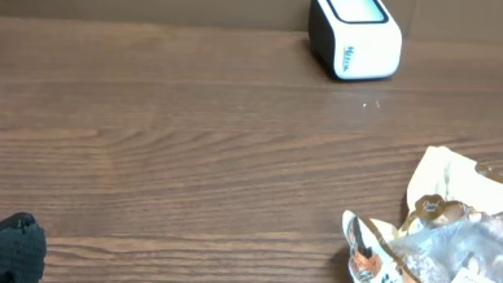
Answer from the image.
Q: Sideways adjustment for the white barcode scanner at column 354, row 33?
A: 3.8 in right, roughly.
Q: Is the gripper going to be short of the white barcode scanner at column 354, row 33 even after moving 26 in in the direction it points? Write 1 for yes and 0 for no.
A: 0
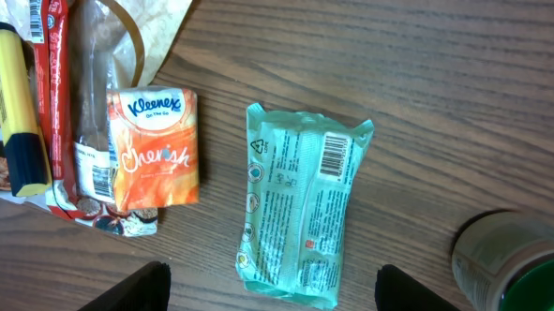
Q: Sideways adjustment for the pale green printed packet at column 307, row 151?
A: 0.8 in right, roughly.
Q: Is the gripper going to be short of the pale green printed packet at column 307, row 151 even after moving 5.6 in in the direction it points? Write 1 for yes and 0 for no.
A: 0
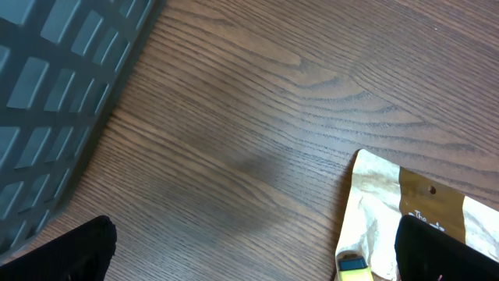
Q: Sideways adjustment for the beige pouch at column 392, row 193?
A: 5.0 in right, roughly.
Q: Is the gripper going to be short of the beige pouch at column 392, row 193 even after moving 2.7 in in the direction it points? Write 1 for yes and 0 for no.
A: 1
